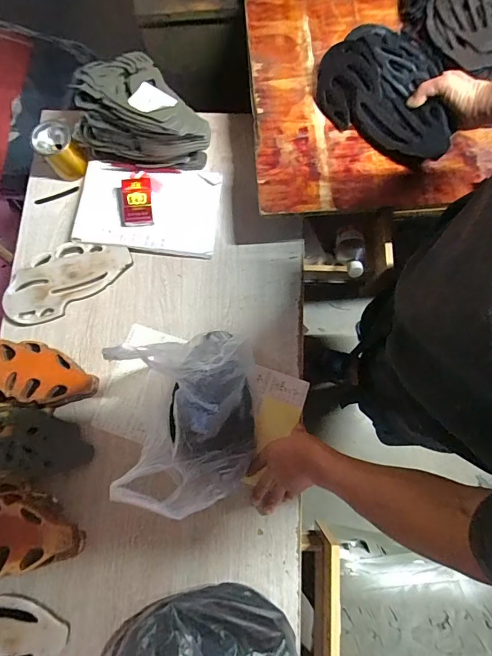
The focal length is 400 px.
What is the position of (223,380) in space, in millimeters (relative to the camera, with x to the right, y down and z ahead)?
(-32, 76, 568)

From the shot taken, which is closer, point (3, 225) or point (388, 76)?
point (388, 76)

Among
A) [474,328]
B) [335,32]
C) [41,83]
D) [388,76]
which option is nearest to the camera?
[474,328]

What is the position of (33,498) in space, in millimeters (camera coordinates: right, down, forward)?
(-338, 272, 631)

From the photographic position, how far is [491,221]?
1.065 ft

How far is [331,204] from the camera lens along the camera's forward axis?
0.65 metres

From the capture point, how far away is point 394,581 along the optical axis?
44.23 inches

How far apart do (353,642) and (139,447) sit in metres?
0.86

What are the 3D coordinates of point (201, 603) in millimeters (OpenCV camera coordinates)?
(-66, 405, 580)

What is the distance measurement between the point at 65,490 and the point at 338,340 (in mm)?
1071

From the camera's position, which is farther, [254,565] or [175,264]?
[175,264]

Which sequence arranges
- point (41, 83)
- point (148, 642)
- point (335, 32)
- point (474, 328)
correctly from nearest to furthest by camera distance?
1. point (474, 328)
2. point (148, 642)
3. point (335, 32)
4. point (41, 83)

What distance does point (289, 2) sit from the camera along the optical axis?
2.435 ft

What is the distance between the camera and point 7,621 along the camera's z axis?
626 millimetres

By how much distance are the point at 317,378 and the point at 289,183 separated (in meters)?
0.86

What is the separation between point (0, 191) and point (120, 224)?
36.89 inches

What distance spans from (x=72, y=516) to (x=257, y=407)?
0.36 meters

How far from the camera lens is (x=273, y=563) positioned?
2.152ft

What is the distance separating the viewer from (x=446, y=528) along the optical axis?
14.51 inches

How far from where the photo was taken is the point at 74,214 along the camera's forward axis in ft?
2.68

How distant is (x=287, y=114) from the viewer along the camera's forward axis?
692 millimetres

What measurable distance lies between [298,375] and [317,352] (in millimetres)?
723

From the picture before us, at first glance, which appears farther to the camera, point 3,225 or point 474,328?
point 3,225
